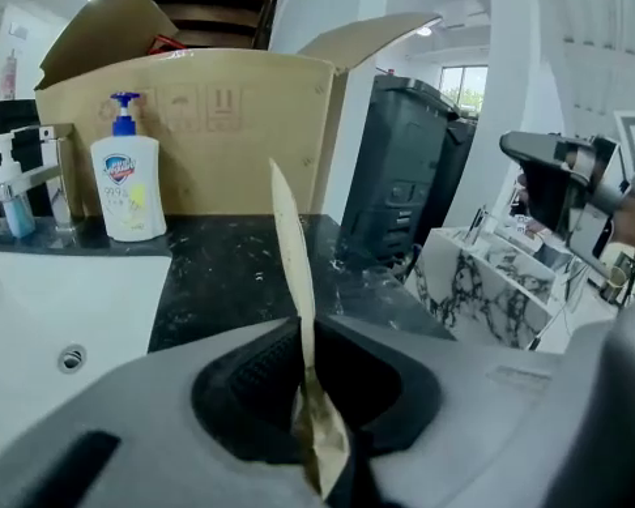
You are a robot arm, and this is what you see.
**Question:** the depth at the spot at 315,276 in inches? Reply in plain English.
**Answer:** The depth is 9.9 in.

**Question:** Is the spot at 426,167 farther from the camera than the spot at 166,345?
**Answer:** yes

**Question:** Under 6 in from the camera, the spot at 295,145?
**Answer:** no

